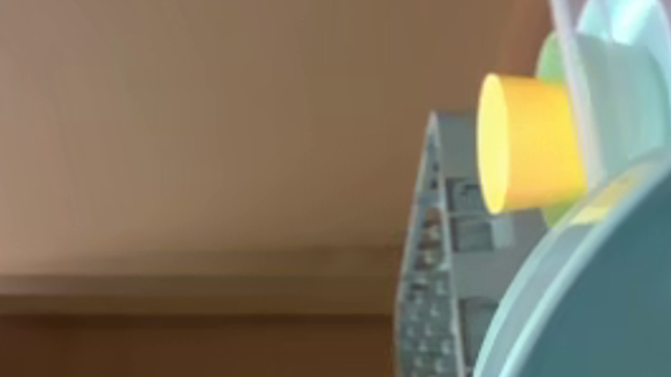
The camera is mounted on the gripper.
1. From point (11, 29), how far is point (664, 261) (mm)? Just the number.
684
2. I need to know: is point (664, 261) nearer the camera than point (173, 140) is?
yes
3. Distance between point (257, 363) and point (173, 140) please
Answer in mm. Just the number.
296
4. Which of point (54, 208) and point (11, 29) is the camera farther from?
point (54, 208)
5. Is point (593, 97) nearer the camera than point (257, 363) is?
yes
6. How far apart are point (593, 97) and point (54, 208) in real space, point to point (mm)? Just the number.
734
